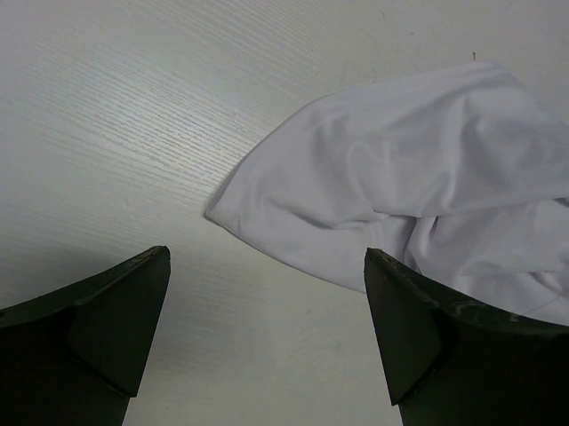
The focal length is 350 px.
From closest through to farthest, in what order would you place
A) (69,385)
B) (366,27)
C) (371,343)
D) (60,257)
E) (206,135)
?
(69,385), (60,257), (206,135), (366,27), (371,343)

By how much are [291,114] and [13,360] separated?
246 millimetres

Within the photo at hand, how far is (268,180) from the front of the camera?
27.1cm

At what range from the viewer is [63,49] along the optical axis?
0.21 meters

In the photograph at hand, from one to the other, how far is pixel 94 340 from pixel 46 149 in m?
0.17

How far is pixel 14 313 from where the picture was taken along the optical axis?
78mm

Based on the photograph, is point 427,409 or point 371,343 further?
point 371,343

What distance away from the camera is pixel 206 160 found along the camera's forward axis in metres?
0.25

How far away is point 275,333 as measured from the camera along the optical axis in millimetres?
284

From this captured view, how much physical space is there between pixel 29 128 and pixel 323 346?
0.27 metres

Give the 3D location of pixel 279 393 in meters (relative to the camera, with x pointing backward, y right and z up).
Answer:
(-0.290, 0.002, -0.148)

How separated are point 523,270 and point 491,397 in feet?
0.88

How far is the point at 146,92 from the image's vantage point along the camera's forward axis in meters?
0.23

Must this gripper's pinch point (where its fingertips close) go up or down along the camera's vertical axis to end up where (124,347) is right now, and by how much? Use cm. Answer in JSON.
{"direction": "down", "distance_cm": 2.4}

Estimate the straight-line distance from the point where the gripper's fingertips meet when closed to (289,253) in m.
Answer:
0.14

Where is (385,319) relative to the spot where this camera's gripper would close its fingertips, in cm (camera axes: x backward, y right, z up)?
(3.0, 4.2, -1.9)

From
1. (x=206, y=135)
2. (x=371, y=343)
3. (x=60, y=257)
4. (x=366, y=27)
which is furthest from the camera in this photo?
(x=371, y=343)

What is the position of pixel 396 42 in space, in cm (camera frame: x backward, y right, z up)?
(-31.7, 10.9, 16.0)

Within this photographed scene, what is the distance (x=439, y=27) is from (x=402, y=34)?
0.05m

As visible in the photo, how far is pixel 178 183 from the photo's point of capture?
0.798 feet

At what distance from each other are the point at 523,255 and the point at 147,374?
30.2 cm

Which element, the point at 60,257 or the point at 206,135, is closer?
the point at 60,257

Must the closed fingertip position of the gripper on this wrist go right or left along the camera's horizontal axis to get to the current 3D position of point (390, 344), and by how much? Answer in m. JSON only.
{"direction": "right", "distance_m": 0.042}

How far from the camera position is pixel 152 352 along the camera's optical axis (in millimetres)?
243

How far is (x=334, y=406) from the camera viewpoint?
1.036 ft

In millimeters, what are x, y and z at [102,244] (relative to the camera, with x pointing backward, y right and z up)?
(-225, -114, -18)
